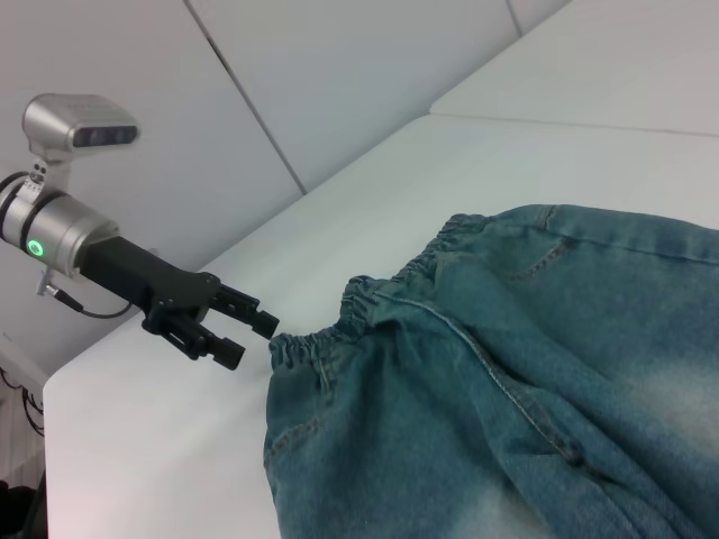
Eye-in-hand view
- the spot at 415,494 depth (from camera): 396 millimetres
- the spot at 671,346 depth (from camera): 386 millimetres
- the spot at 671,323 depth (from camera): 398 millimetres
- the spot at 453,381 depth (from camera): 453 millimetres
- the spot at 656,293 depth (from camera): 421 millimetres
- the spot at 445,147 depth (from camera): 802 millimetres
